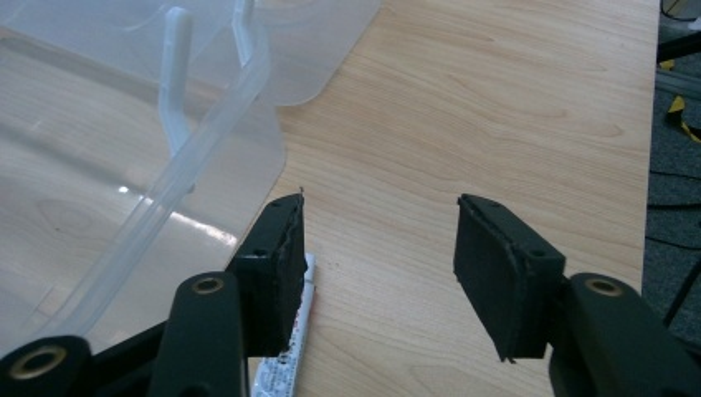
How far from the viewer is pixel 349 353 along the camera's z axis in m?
0.21

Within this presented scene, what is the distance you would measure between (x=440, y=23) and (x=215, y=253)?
11.14 inches

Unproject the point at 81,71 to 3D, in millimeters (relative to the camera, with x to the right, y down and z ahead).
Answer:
(-230, -108, 306)

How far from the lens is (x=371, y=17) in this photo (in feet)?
1.11

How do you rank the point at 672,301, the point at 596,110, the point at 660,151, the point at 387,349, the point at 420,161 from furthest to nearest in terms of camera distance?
the point at 660,151 > the point at 672,301 > the point at 596,110 > the point at 420,161 > the point at 387,349

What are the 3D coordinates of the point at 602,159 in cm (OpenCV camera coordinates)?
(19.0, -2.9, 26.9)

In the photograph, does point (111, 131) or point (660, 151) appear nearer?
point (111, 131)

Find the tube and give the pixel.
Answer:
(285, 364)

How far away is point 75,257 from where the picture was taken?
9.19 inches

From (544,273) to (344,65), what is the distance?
0.28 meters

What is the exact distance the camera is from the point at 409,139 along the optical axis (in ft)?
0.91

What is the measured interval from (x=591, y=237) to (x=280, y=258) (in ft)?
0.80

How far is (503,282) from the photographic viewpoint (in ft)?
0.25

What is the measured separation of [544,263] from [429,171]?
0.653 feet

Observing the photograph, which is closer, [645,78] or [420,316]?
[420,316]

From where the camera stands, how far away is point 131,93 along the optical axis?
295 millimetres

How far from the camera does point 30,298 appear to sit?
0.22 meters

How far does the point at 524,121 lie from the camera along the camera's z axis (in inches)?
11.21
